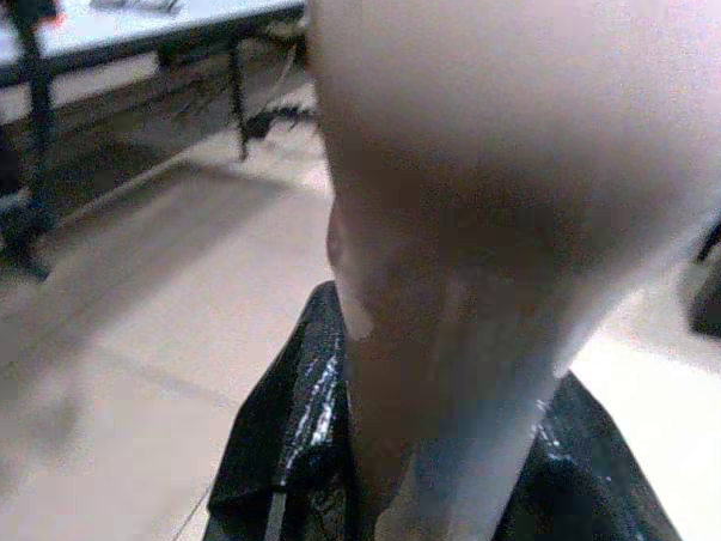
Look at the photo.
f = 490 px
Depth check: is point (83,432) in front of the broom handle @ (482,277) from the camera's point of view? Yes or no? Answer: No.
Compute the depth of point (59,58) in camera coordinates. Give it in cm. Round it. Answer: Estimated at 50 cm.
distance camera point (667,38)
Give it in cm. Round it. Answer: Point (667,38) sits about 5 cm away.
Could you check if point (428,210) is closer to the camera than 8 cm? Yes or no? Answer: Yes.
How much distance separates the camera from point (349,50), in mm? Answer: The camera is 51 mm from point (349,50).
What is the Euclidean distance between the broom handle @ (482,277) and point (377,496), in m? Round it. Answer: roughly 0.03 m
